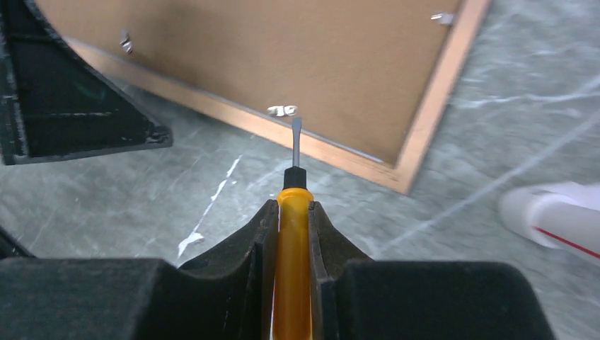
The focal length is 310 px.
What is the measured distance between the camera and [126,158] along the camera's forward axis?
29.6 centimetres

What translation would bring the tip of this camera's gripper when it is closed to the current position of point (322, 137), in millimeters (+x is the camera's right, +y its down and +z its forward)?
(19, -43, 99)

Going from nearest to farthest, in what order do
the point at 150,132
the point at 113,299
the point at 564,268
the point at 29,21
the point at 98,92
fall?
the point at 113,299 → the point at 29,21 → the point at 98,92 → the point at 150,132 → the point at 564,268

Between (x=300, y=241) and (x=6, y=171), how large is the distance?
1.223ft

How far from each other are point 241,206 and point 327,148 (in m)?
0.096

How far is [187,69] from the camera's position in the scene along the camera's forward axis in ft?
0.885

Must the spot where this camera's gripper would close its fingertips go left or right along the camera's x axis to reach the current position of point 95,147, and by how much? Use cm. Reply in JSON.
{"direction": "left", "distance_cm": 12.1}

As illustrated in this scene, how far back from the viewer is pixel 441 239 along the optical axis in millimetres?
242

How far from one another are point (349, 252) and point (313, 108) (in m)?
0.180

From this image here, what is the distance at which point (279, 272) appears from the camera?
12.3 cm

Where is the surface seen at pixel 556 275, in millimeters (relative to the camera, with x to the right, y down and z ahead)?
(188, 80, 227)

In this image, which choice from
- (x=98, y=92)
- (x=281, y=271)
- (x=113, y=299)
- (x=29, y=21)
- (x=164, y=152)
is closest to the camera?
(x=113, y=299)

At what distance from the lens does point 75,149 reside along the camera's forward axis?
176mm

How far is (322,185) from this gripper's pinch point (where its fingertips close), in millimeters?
112

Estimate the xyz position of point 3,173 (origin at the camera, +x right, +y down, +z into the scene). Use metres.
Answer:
(-0.324, 0.005, 0.326)

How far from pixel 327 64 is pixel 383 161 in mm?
89

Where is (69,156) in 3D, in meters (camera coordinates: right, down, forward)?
(-0.134, -0.007, 0.173)

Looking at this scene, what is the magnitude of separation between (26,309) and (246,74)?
0.813 feet

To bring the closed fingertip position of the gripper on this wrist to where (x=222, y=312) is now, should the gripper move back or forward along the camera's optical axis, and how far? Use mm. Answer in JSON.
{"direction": "back", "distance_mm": 97}

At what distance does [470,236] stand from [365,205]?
84mm

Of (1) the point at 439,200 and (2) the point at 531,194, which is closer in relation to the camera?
(2) the point at 531,194

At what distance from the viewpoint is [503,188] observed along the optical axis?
0.763 feet

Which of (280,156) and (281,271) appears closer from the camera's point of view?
(281,271)

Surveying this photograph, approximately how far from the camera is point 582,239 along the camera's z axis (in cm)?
14.0

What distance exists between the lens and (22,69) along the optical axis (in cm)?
15.3

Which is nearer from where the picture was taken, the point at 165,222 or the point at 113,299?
the point at 113,299

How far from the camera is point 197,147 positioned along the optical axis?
0.921ft
